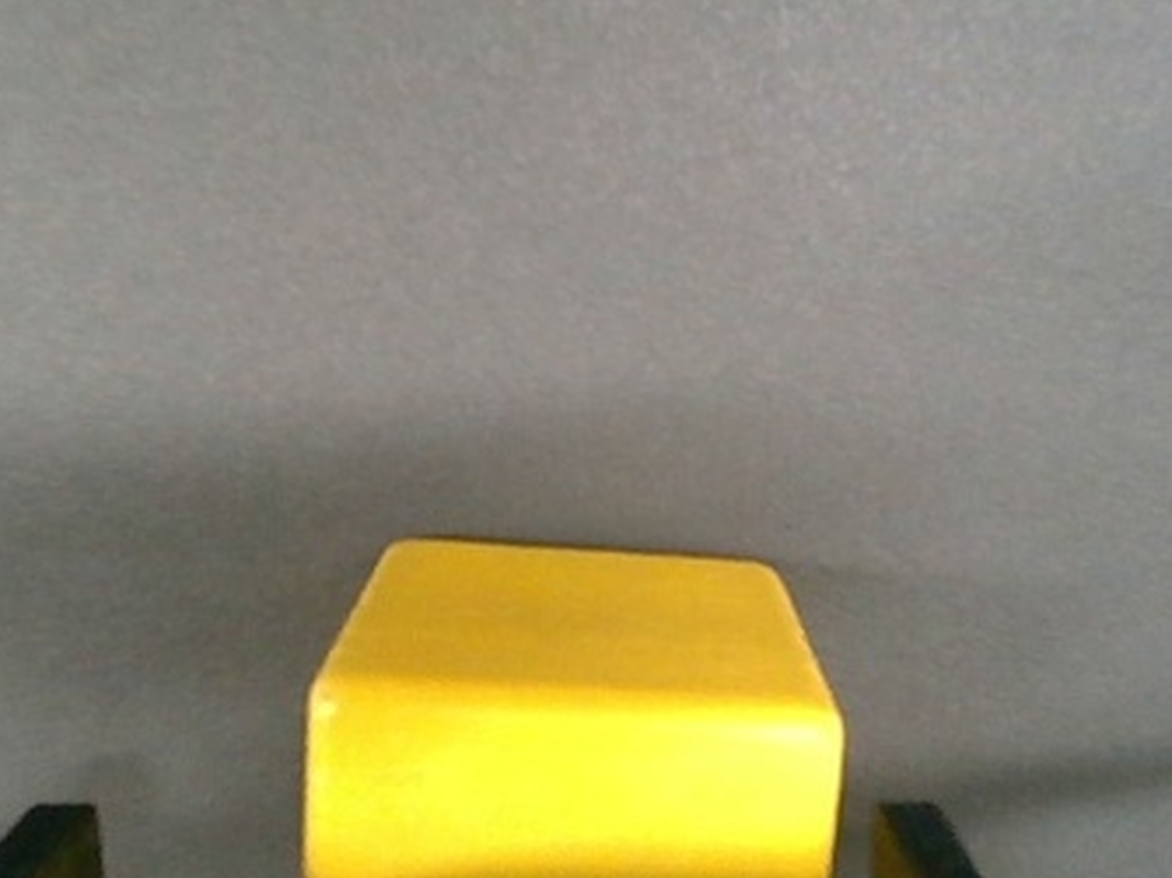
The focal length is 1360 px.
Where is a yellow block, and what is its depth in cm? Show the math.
Pixel: (575, 753)
Edges: (305, 841), (829, 872)
Apparent span = √((829 - 305)² + (872 - 841)²) = 525 px
Real span ≈ 4.7 cm
Depth = focal length · real span / apparent span = 1360 · 4.7 / 525 = 12.2 cm
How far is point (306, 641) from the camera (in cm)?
17.3
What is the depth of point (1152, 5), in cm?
16.0
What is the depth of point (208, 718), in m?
0.175
